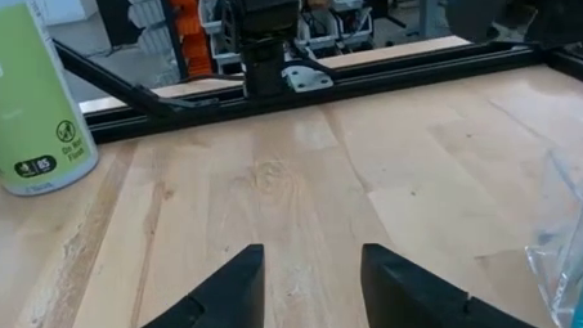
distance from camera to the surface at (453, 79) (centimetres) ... 56.3
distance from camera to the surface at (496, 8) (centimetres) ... 17.2
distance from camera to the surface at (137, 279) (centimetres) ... 30.7
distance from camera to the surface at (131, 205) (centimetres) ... 39.9
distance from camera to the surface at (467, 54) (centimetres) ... 59.9
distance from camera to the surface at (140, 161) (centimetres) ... 47.9
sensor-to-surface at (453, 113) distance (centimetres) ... 47.9
